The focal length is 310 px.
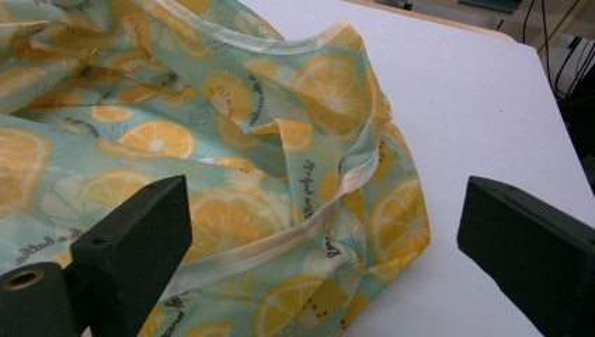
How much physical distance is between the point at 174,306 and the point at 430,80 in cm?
29.6

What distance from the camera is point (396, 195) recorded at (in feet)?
0.500

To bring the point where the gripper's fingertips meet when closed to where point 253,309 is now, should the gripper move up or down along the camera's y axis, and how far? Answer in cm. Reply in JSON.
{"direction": "down", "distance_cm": 4.1}

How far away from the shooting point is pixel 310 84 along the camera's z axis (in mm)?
167

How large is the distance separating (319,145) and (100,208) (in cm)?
10.6

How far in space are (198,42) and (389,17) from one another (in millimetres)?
296

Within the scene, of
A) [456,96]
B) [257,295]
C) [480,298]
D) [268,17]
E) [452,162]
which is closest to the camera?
[257,295]

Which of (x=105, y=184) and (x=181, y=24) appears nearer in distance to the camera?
(x=105, y=184)

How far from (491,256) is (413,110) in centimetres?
20.3

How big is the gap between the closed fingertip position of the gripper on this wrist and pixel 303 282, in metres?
0.034

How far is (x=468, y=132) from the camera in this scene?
253 mm

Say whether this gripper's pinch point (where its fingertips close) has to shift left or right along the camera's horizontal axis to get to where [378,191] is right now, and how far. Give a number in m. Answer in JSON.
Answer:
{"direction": "right", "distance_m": 0.032}

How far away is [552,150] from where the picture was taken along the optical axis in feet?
0.809

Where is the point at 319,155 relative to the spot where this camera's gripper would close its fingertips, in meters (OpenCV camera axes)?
(0.003, -0.013, 0.050)

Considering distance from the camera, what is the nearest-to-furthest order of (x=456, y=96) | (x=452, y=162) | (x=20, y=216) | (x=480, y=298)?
(x=20, y=216)
(x=480, y=298)
(x=452, y=162)
(x=456, y=96)

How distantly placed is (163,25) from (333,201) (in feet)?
0.559

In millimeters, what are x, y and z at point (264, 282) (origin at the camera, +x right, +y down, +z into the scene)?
(-11, 38, 102)

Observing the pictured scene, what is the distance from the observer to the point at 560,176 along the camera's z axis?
22.8cm

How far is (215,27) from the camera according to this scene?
0.570 ft

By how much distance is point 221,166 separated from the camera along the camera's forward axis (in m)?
0.143

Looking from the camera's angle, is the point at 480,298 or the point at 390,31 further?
the point at 390,31

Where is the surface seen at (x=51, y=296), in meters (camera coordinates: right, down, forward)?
(-0.040, 0.021, 0.049)

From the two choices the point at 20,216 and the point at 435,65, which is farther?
the point at 435,65

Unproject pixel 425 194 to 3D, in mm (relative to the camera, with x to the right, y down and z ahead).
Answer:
(87, 18, 206)

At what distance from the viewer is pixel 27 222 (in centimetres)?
12.4

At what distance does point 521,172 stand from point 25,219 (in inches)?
11.79

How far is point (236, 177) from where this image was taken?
13.7 cm
